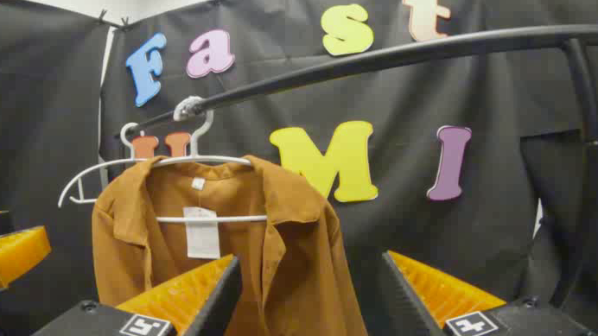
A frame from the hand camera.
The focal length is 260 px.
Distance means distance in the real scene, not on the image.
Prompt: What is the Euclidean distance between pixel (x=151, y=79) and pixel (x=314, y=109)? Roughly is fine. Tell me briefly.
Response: Roughly 65 cm in a straight line.

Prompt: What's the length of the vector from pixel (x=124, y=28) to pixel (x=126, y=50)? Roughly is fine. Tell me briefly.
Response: approx 14 cm

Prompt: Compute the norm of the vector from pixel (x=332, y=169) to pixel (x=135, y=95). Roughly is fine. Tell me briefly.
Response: Roughly 82 cm.

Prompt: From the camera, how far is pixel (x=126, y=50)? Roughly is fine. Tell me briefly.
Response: Roughly 79 cm from the viewpoint.

